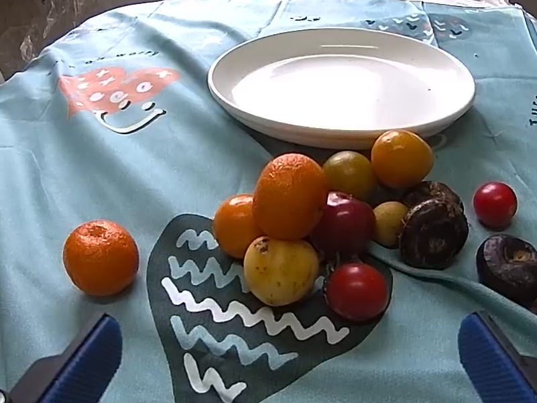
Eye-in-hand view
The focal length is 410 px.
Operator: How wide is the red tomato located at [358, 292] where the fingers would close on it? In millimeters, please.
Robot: 33 mm.
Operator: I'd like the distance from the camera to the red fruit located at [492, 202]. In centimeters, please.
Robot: 25.0 cm.
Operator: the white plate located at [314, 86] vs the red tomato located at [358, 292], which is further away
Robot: The white plate.
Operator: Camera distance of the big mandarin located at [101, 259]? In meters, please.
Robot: 0.210 m.
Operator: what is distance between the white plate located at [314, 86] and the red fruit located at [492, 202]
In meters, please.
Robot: 0.224 m.
